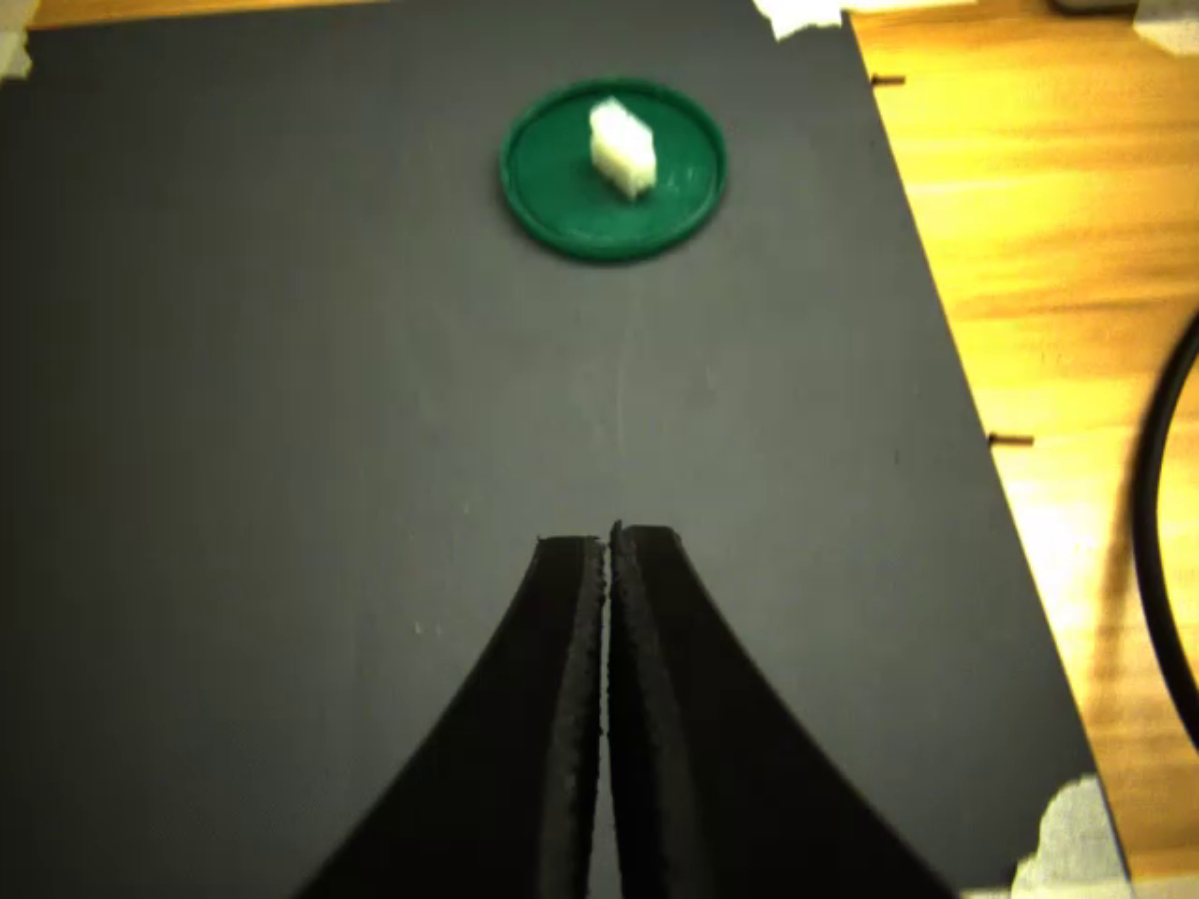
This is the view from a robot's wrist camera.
Suppose the right arm holds the white terminal and the left arm holds the green lid, each across its width. Which arm has its fingers closer together, right arm or left arm?
Answer: right arm
Would a computed width ratio of the white terminal over the green lid above one be a mistake?
Answer: yes
